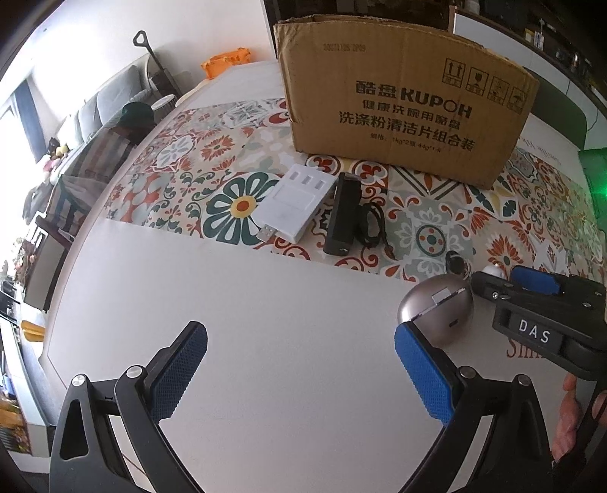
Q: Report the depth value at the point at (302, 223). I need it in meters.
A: Estimated at 0.188 meters.
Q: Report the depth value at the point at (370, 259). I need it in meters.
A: Estimated at 0.184 meters.
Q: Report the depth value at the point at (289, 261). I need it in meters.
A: Estimated at 0.193 meters.
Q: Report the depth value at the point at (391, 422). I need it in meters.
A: Estimated at 0.126 meters.
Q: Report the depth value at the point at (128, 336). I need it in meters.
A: Estimated at 0.179 meters.
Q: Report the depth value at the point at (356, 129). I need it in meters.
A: Estimated at 0.196 meters.
